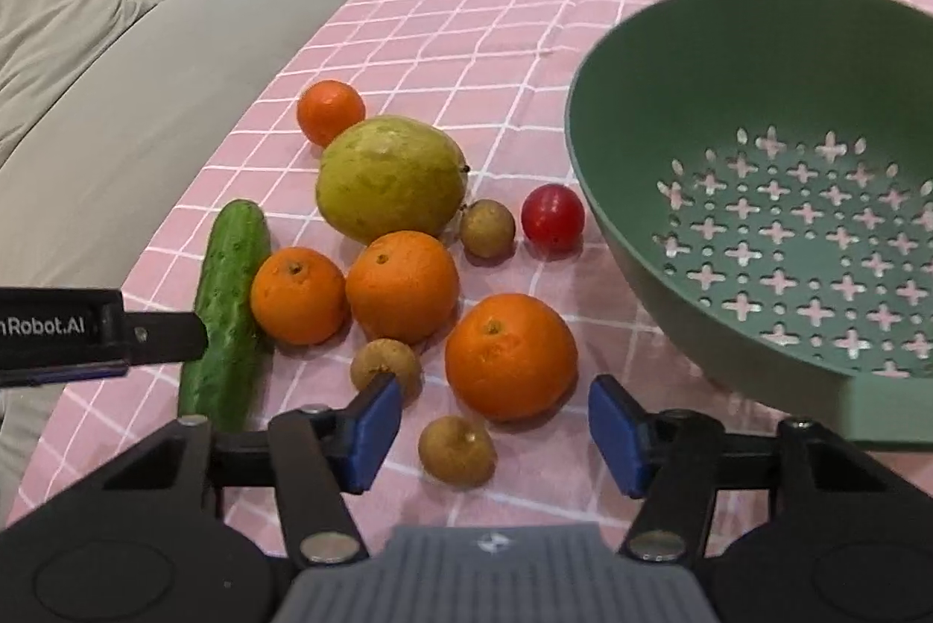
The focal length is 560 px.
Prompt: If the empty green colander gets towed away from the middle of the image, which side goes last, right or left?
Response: left

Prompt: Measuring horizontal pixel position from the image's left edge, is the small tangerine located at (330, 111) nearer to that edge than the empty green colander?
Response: yes

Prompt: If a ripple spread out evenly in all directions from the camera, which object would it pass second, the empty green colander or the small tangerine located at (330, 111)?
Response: the small tangerine

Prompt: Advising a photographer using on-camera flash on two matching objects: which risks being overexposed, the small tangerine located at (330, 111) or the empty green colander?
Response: the empty green colander

